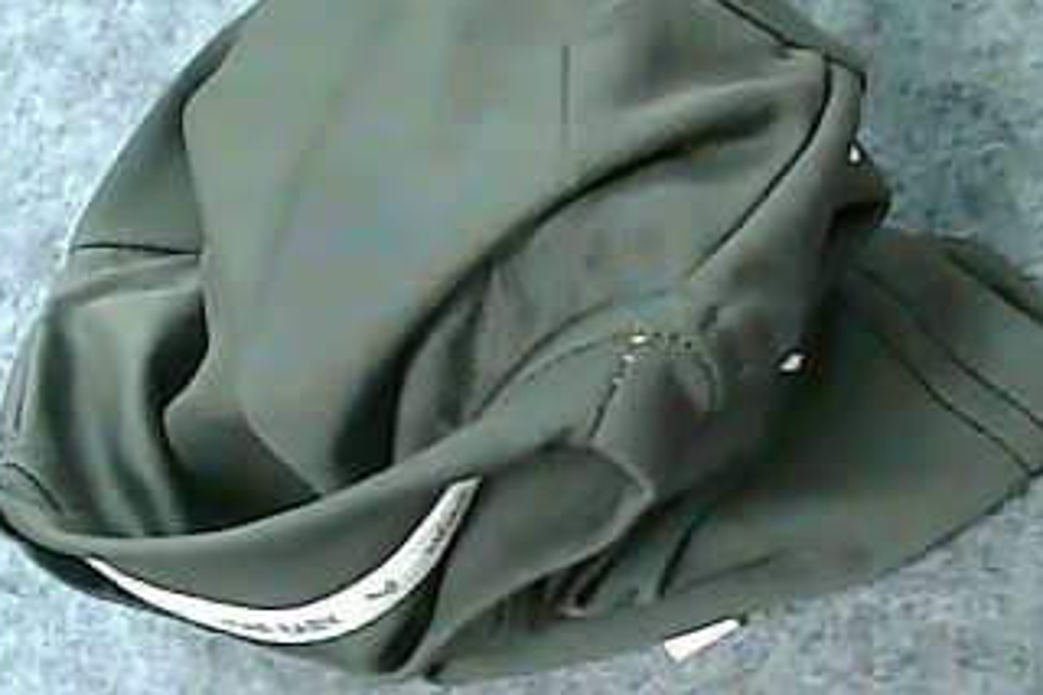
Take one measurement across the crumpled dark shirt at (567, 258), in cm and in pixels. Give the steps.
Real size: about 13.2 cm
Opposite edges: (174, 619), (816, 31)
Size in pixels = sqrt((816 - 174)^2 + (619 - 31)^2) = 871 px
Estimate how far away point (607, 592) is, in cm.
24.4
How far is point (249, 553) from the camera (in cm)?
21.7
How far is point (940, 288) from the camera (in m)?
0.233
